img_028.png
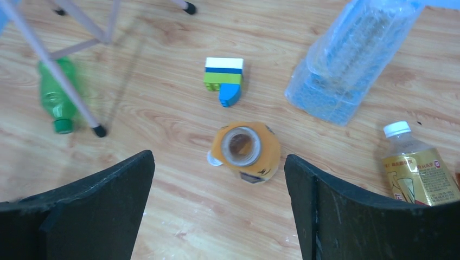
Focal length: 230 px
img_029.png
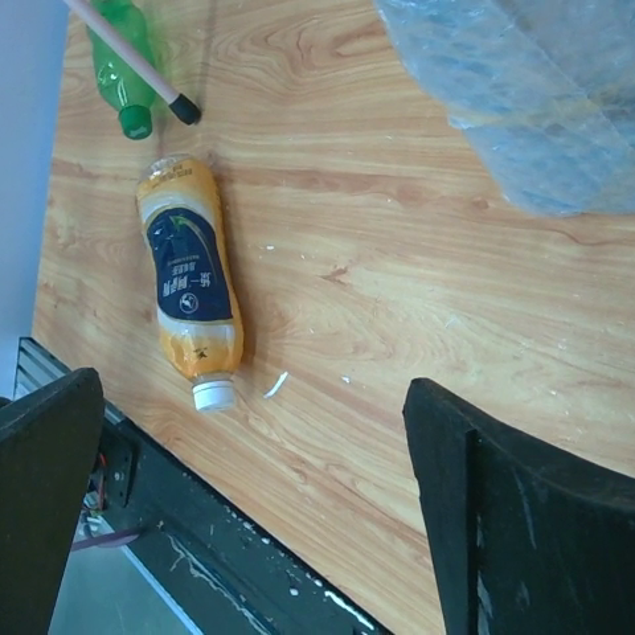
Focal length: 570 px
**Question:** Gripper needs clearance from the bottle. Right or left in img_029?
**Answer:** right

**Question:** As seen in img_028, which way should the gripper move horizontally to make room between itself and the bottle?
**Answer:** left

